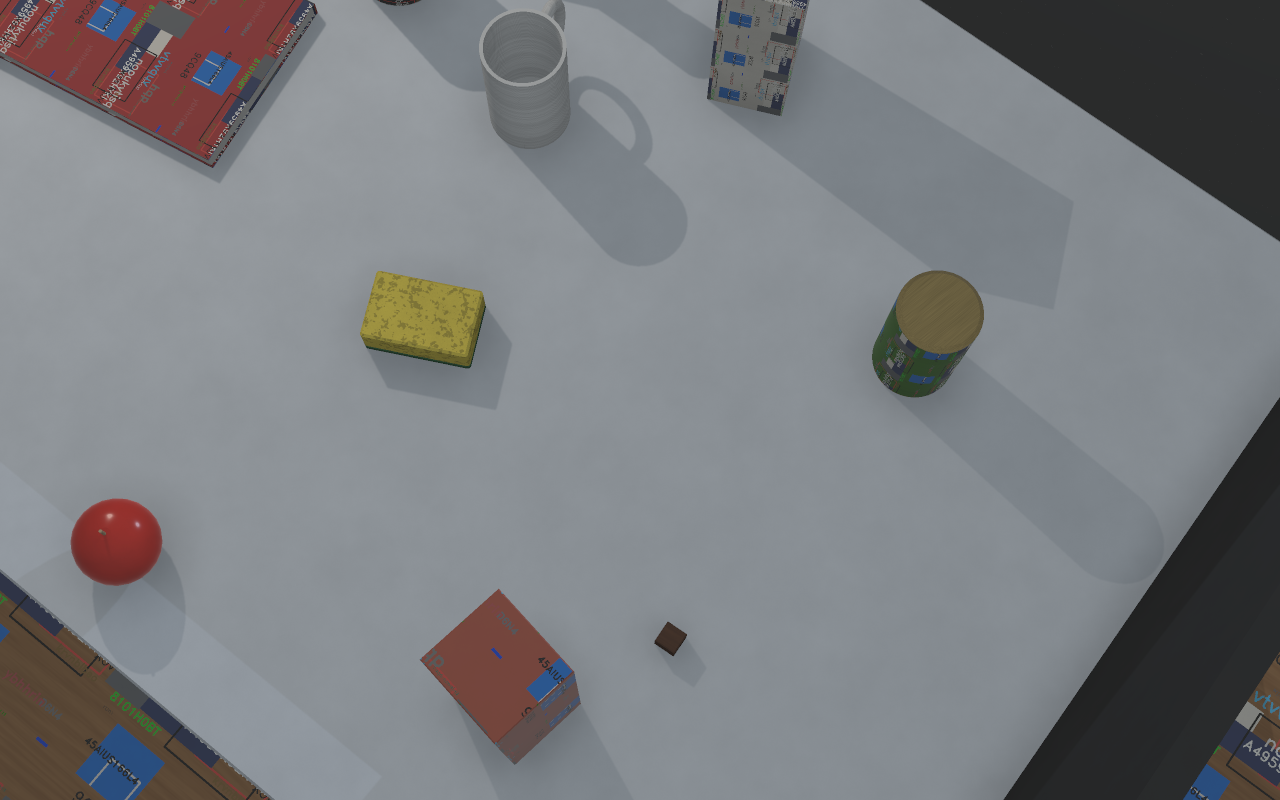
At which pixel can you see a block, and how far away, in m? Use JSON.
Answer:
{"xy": [670, 638], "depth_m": 1.204}

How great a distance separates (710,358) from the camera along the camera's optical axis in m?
1.288

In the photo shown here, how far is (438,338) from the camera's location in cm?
125.4

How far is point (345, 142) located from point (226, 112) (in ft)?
0.332

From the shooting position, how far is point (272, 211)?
1.318 m

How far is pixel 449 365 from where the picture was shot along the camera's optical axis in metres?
1.283

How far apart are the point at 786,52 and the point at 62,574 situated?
69.9cm

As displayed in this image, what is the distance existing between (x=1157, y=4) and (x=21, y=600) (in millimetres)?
1379

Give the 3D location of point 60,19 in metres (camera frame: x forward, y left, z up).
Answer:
(1.348, 0.495, 0.325)

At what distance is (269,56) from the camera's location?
1.341m

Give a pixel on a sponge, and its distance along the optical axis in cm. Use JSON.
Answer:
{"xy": [423, 319], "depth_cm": 125.8}

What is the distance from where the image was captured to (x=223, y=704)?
1203 mm

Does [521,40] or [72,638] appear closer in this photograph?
[521,40]

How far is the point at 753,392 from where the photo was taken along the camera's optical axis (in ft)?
4.199

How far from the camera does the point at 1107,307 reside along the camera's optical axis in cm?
130.6

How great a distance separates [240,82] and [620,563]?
52.0 centimetres

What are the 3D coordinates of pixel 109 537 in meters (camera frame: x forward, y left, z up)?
(1.176, 0.395, -0.103)

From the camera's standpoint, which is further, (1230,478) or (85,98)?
(85,98)

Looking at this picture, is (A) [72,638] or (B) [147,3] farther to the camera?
(A) [72,638]
